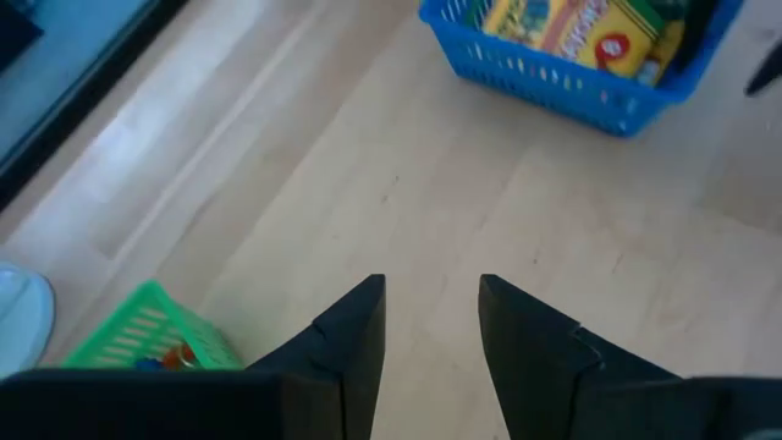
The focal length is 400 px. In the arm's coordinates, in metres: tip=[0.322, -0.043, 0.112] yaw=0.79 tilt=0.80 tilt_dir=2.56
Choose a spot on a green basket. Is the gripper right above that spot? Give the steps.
Green basket: at (150, 324)
Where the gripper would land: (458, 348)
Error right in the picture ≈ -0.172 m
Error up in the picture ≈ 0.012 m
Picture right, in the arm's axes = (cos(yaw), sin(yaw)) = (cos(0.79), sin(0.79)) = (0.704, 0.710)
Picture up, in the arm's axes = (-sin(yaw), cos(yaw)) = (-0.710, 0.704)
Move = error right * picture right + error up * picture up = -0.172 * (0.704, 0.710) + 0.012 * (-0.710, 0.704) = (-0.130, -0.114) m
Target = tip + move = (0.322, -0.043) + (-0.130, -0.114) = (0.192, -0.157) m
Distance to move = sqrt((-0.130)^2 + (-0.114)^2) = 0.173 m
Lined up (within 0.02 m)? 0.173 >= 0.02, so no
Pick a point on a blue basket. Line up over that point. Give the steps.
Blue basket: at (595, 97)
Where the gripper would land: (458, 348)
Error right in the picture ≈ 0.085 m
Error up in the picture ≈ 0.125 m
Picture right, in the arm's axes = (cos(yaw), sin(yaw)) = (cos(0.79), sin(0.79)) = (0.704, 0.710)
Picture up, in the arm's axes = (-sin(yaw), cos(yaw)) = (-0.710, 0.704)
Move = error right * picture right + error up * picture up = 0.085 * (0.704, 0.710) + 0.125 * (-0.710, 0.704) = (-0.029, 0.148) m
Target = tip + move = (0.322, -0.043) + (-0.029, 0.148) = (0.293, 0.105) m
Distance to move = sqrt((-0.029)^2 + 0.148^2) = 0.151 m
Lined up already (within 0.02 m)? 0.151 >= 0.02, so no
